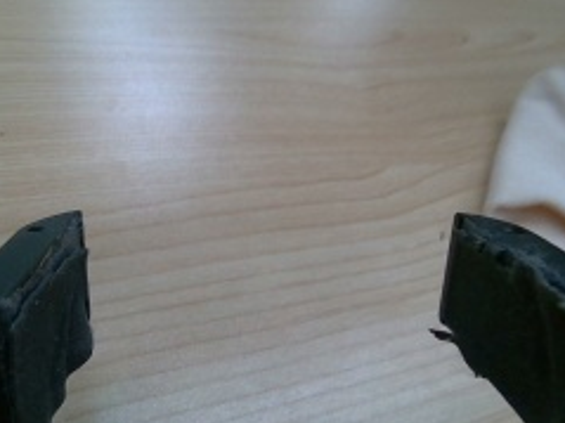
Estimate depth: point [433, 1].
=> Close to 0.318 m.
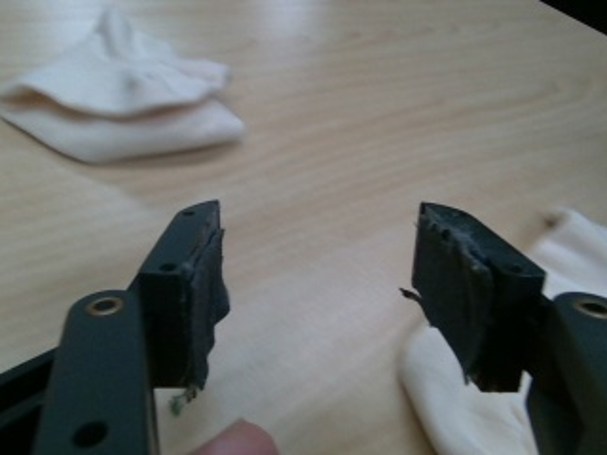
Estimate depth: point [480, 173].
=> Close to 0.228 m.
